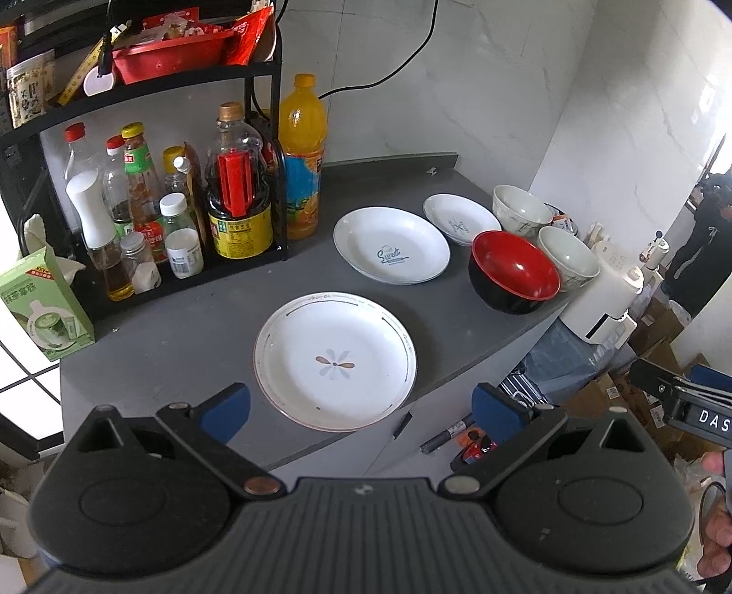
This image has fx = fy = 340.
### Okay, point (x=206, y=344) versus point (x=582, y=283): which one's closer to the camera?
Point (x=206, y=344).

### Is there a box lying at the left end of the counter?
Yes, a green box is lying there.

### Determine the distance from the black rack located at (x=145, y=86) to the orange juice bottle located at (x=301, y=155). (Unit: centimeters)
About 25.7 cm.

### How far is the small white plate located at (x=460, y=219) to the red-and-black bowl located at (x=514, y=271) in centimeters?
About 19.3 cm.

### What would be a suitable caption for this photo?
A robotic gripper hovers in front of a grey kitchen counter set with dishes and bottles.

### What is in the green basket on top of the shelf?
The basket is red, and it holds packets.

### From the camera, how far is the small white plate located at (x=460, y=219) in centimeters?
About 71.7 cm.

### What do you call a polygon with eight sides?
An octagon

